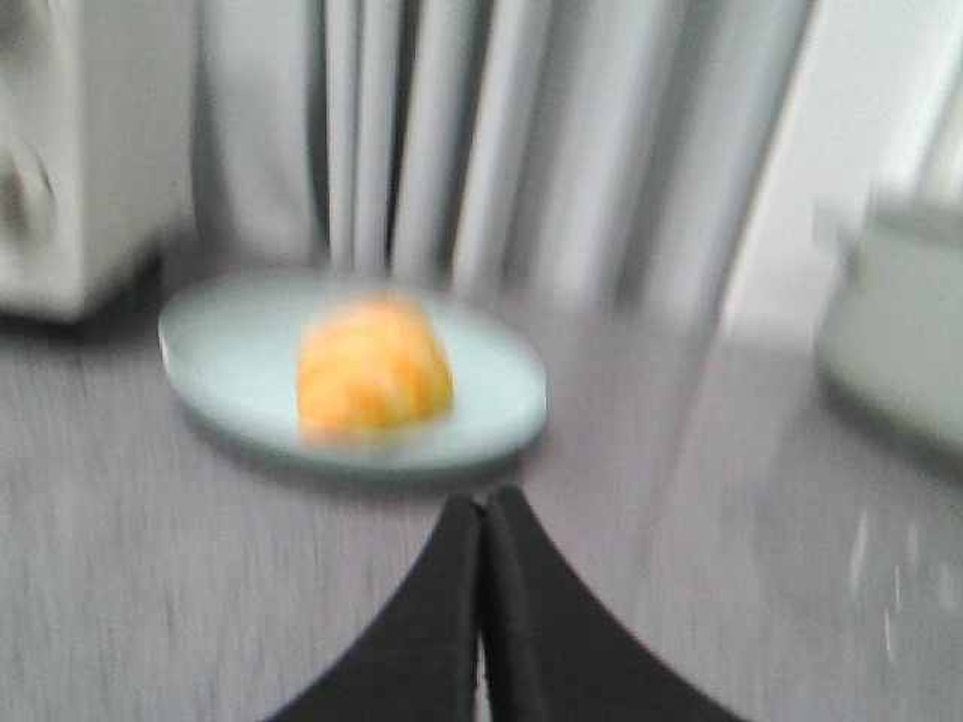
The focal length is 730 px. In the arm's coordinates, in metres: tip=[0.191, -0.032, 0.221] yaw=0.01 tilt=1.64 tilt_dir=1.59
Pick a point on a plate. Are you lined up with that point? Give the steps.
Plate: at (497, 399)
Where the gripper would land if lowered straight down: below the picture
Error right in the picture ≈ 0.024 m
Error up in the picture ≈ 0.309 m
Picture right, in the arm's axes = (cos(yaw), sin(yaw)) = (cos(0.01), sin(0.01)) = (1.000, 0.010)
Picture up, in the arm's axes = (-sin(yaw), cos(yaw)) = (-0.010, 1.000)
Move = error right × picture right + error up × picture up = 0.024 × (1.000, 0.010) + 0.309 × (-0.010, 1.000) = (0.021, 0.309) m
Goal = tip + move = (0.191, -0.032) + (0.021, 0.309) = (0.212, 0.277) m
Distance to move = √(0.021² + 0.309²) = 0.310 m
Lined up (within 0.02 m)? 0.310 ≥ 0.02, so no
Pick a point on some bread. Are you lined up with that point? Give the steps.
Bread: at (375, 367)
Where the gripper would land if lowered straight down: below the picture
Error right in the picture ≈ -0.044 m
Error up in the picture ≈ 0.244 m
Picture right, in the arm's axes = (cos(yaw), sin(yaw)) = (cos(0.01), sin(0.01)) = (1.000, 0.010)
Picture up, in the arm's axes = (-sin(yaw), cos(yaw)) = (-0.010, 1.000)
Move = error right × picture right + error up × picture up = -0.044 × (1.000, 0.010) + 0.244 × (-0.010, 1.000) = (-0.046, 0.244) m
Goal = tip + move = (0.191, -0.032) + (-0.046, 0.244) = (0.145, 0.212) m
Distance to move = √((-0.046)² + 0.244²) = 0.248 m
Lined up (within 0.02 m)? 0.248 ≥ 0.02, so no
